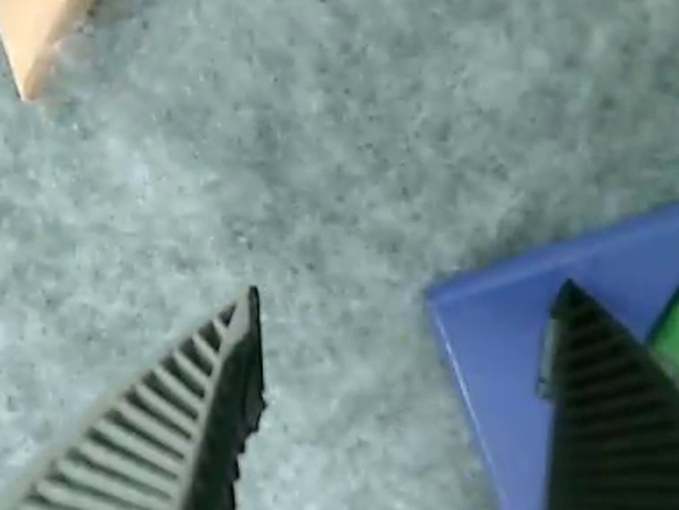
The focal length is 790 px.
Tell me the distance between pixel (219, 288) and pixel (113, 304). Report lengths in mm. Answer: Approx. 19 mm.
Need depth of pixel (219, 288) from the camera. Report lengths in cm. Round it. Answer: Approx. 14 cm.
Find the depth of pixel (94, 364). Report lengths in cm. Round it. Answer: Approx. 14 cm.
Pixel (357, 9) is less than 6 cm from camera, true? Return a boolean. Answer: False
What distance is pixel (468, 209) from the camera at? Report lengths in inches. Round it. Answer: Approx. 5 in.
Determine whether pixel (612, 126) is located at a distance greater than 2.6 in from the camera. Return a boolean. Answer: True
